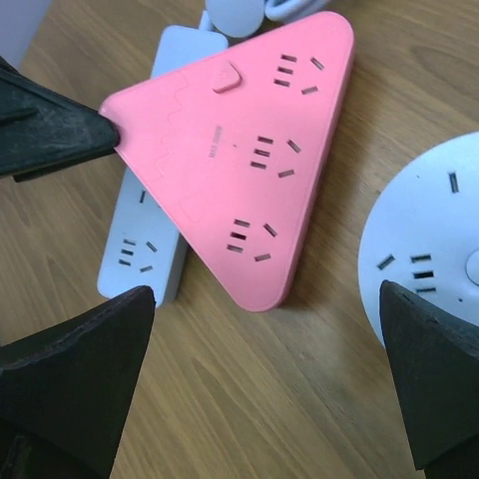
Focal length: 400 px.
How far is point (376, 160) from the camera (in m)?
0.199
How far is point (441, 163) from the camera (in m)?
0.150
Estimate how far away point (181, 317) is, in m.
0.254
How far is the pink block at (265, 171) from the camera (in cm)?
19.9
